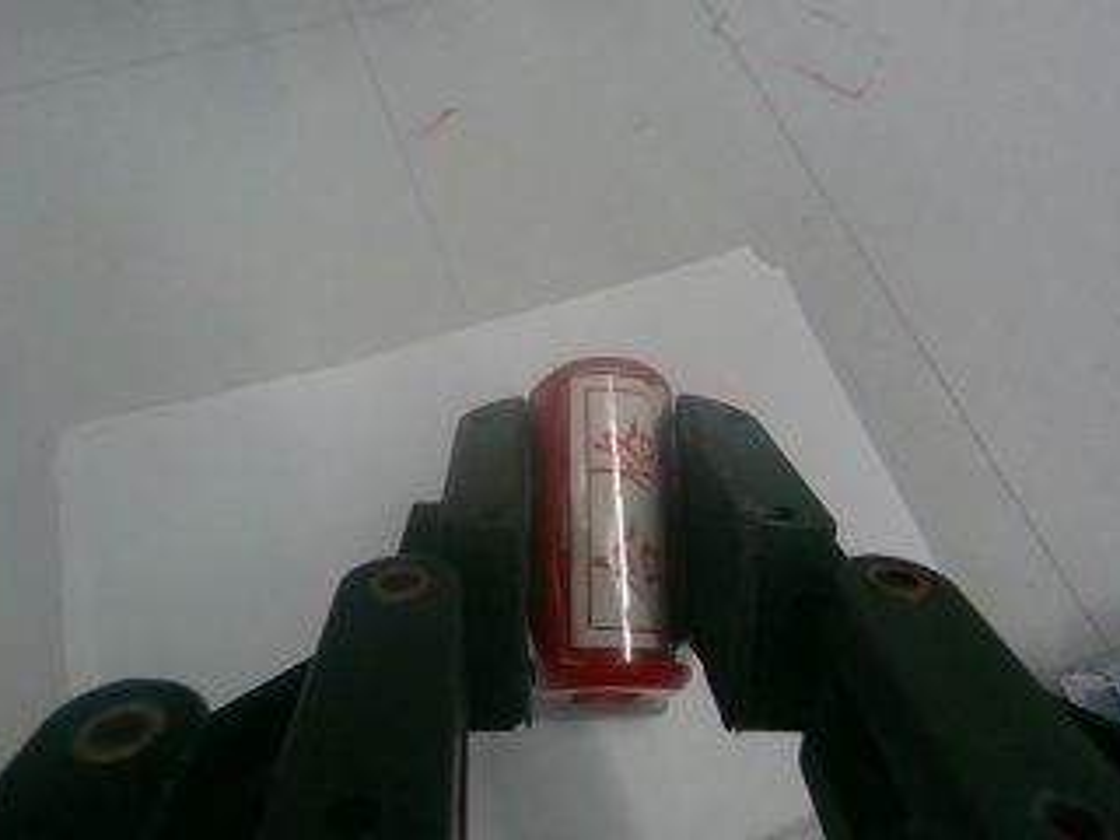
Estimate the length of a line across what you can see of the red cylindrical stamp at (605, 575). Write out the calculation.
Physical span: about 4.7 cm
Endpoints: (592, 358), (613, 700)
Span in pixels = sqrt((613 - 592)^2 + (700 - 358)^2) = 343 px
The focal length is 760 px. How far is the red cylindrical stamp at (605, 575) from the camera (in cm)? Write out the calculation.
Depth = focal length * physical span / span in pixels = 760 * 4.7 / 343 = 10.4 cm
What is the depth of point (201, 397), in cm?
15.2
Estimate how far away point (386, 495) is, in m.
0.14
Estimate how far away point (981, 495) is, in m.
0.15
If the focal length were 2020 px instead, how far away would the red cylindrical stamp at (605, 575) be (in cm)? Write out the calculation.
Depth = focal length * physical span / span in pixels = 2020 * 4.7 / 343 = 27.7 cm
